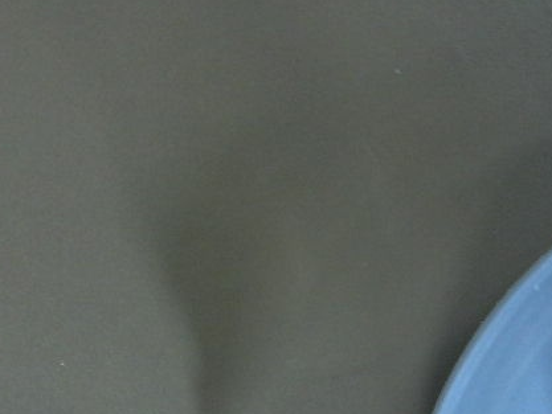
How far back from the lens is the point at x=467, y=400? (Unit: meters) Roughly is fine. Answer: 0.17 m
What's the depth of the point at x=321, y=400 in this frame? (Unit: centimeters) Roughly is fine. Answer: 17 cm
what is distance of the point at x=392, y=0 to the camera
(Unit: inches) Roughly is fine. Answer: 6 in
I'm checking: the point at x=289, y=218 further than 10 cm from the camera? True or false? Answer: True
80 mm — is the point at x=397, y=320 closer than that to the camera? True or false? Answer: False
